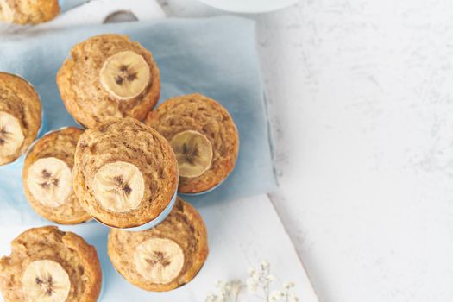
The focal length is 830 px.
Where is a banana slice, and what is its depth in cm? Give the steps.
Pixel: (119, 186)
Edges: (94, 175), (142, 198)
Size in pixels = sqrt((142 - 94)^2 + (198 - 175)^2) = 53 px
True size: about 3.3 cm
Depth = focal length * true size / size in pixels = 830 * 3.3 / 53 = 51.7 cm
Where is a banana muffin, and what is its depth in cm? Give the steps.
Pixel: (124, 173)
Edges: (106, 122), (142, 224)
Size in pixels = sqrt((142 - 106)^2 + (224 - 122)^2) = 108 px
True size: about 6.8 cm
Depth = focal length * true size / size in pixels = 830 * 6.8 / 108 = 52.3 cm
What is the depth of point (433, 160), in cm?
66.9
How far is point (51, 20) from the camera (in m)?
0.647
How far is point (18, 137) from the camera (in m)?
0.580
